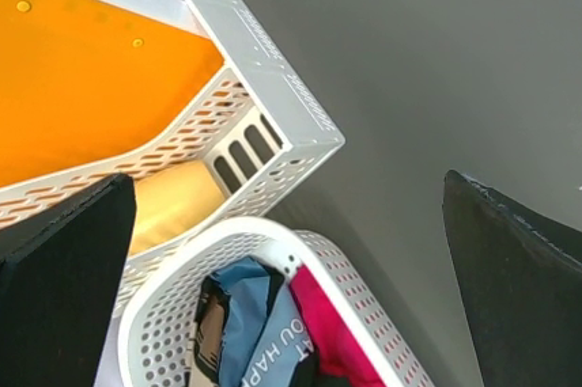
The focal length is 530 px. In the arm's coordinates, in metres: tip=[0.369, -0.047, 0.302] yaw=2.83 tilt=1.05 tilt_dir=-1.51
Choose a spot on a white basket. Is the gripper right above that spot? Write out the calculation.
White basket: at (157, 327)
Where the gripper would land: (500, 165)
Gap right in the picture ≈ -0.289 m
Gap up in the picture ≈ -0.149 m
Picture right, in the arm's axes = (cos(yaw), sin(yaw)) = (cos(2.83), sin(2.83)) = (-0.952, 0.307)
Picture up, in the arm's axes = (-sin(yaw), cos(yaw)) = (-0.307, -0.952)
Move = gap right · picture right + gap up · picture up = -0.289 · (-0.952, 0.307) + (-0.149) · (-0.307, -0.952) = (0.321, 0.053) m
Goal = tip + move = (0.369, -0.047) + (0.321, 0.053) = (0.690, 0.006) m
Length of the move = √(0.321² + 0.053²) = 0.325 m
Lined up (within 0.02 m)? 0.325 ≥ 0.02, so no
